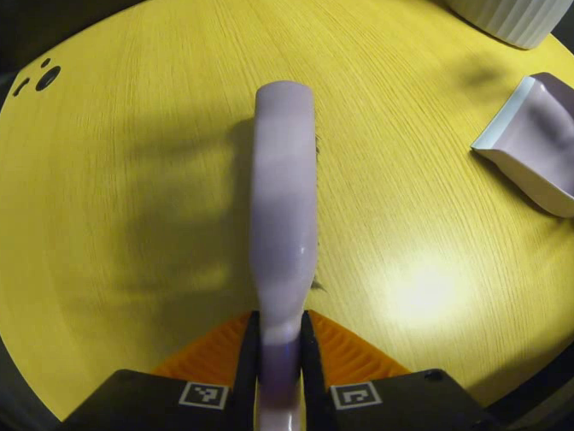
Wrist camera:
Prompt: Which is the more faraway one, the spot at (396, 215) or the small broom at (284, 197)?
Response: the spot at (396, 215)

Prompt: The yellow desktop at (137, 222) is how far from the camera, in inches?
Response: around 7.4 in

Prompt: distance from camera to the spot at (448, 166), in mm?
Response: around 188 mm

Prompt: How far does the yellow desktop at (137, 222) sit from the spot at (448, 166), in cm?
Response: around 24.8 cm

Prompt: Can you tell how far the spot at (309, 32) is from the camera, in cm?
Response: around 21.5 cm

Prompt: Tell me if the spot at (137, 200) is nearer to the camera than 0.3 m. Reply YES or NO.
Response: YES

